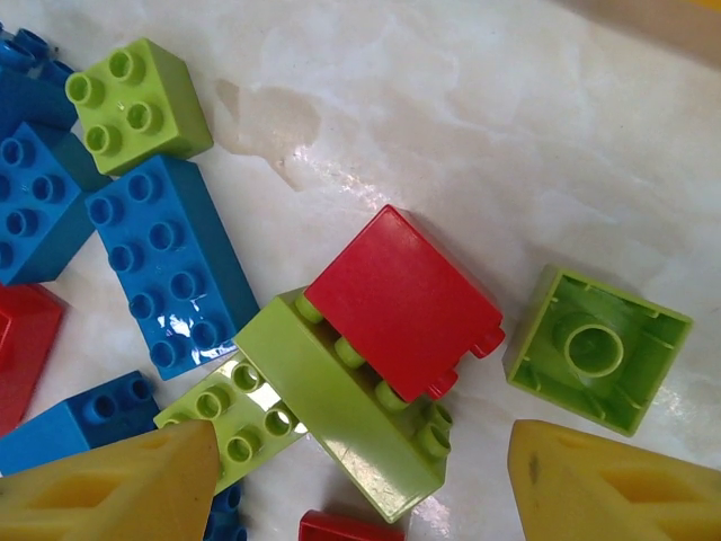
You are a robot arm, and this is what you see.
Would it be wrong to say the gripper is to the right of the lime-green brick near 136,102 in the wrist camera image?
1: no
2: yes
1: no

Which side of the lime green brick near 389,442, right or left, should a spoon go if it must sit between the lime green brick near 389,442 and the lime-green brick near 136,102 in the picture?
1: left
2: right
1: left

